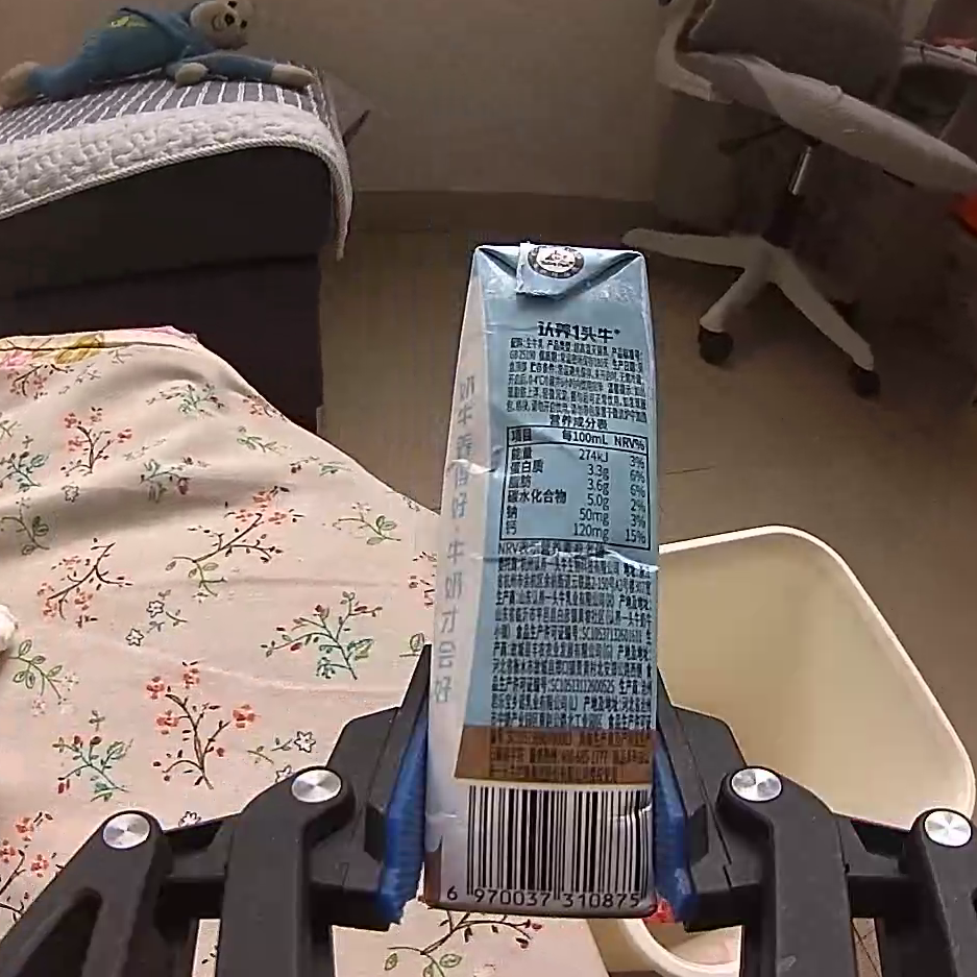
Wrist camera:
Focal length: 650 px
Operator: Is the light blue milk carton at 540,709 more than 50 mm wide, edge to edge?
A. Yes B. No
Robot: B. No
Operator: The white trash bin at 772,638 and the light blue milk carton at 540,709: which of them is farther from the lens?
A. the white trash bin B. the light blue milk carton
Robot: A. the white trash bin
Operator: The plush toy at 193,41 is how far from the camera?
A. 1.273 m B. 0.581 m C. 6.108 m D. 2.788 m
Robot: B. 0.581 m
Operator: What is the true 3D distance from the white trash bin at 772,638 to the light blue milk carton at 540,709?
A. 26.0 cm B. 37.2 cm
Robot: B. 37.2 cm
